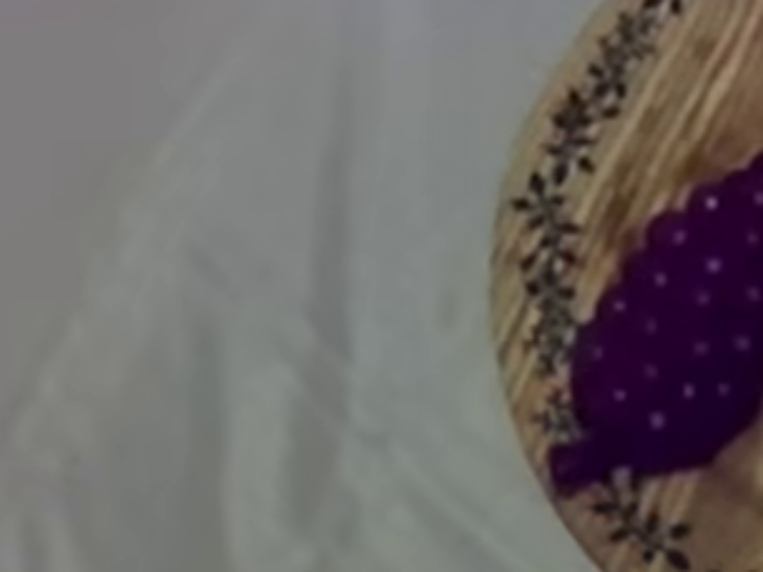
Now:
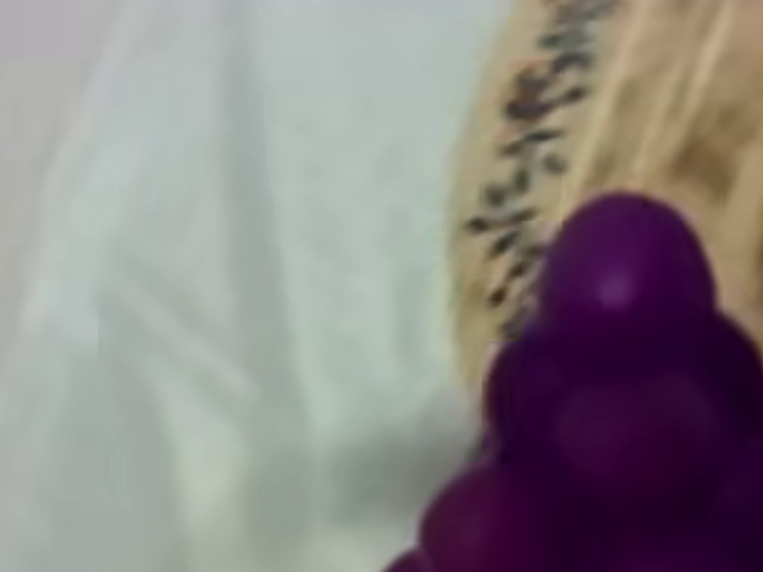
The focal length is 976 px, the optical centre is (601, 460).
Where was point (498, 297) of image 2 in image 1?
[529, 261]
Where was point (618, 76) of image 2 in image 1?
[644, 103]
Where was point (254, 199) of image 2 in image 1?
[340, 180]
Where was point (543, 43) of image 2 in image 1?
[592, 72]
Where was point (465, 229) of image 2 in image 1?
[512, 206]
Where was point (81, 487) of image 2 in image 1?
[143, 410]
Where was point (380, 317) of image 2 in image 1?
[431, 278]
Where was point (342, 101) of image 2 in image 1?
[424, 110]
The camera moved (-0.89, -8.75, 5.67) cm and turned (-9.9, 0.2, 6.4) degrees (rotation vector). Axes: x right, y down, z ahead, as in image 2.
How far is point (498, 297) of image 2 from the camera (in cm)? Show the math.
In image 1: (529, 261)
Lens distortion: small
With the camera's turn undone = (529, 261) rotated by (9.9, -0.2, -6.4) degrees = (489, 88)
Disparity in y = 88 − 297 = -209 px
Pixels from centre = 88 − 460 = -372 px
Depth = (focal length × move down − pixels from centre × move ahead) ÷ disparity = (976 × (-8.75) − (-372) × 5.67) ÷ (-209) = (-8540 − (-2109.24)) ÷ (-209) = -6430.76 ÷ (-209) = 30.8 cm
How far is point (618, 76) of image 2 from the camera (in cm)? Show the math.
In image 1: (644, 103)
Lens distortion: too large to triangulate
Depth ≈ 28.9 cm
